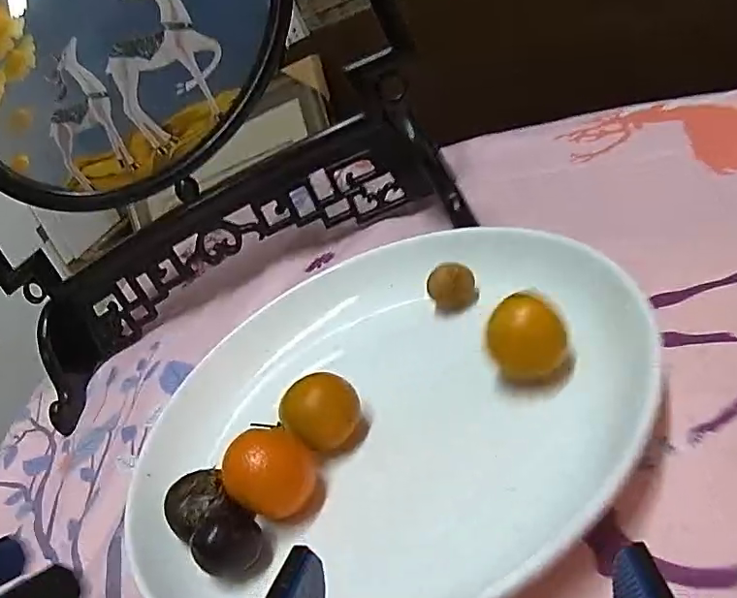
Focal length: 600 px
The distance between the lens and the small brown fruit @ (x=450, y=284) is 31.5 centimeters.
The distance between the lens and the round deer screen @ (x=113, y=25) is 39.7 centimeters.
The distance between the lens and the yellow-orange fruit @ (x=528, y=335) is 24.2 centimeters.
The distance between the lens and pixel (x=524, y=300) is 24.8 centimeters.
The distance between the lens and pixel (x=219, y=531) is 22.3 centimeters.
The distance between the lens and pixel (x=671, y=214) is 32.5 centimeters.
